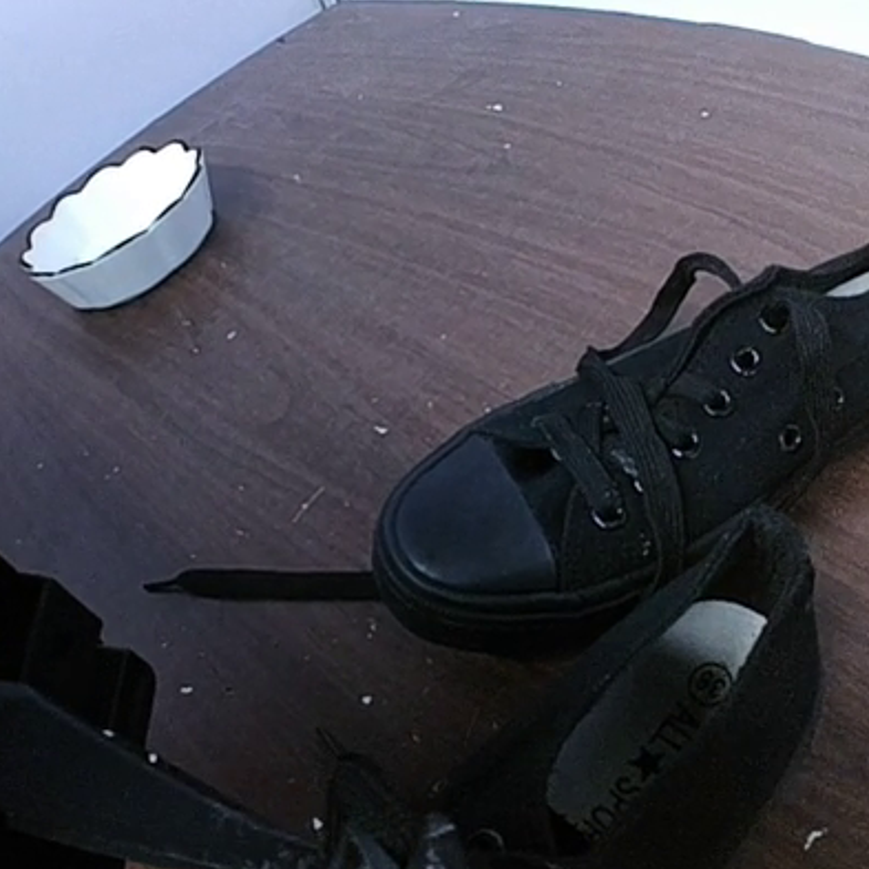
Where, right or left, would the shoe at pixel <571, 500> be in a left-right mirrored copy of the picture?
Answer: left
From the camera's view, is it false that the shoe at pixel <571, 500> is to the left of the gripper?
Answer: yes
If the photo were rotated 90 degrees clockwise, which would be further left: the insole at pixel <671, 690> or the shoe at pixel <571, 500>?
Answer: the insole
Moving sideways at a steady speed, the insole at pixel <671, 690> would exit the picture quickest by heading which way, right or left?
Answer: right
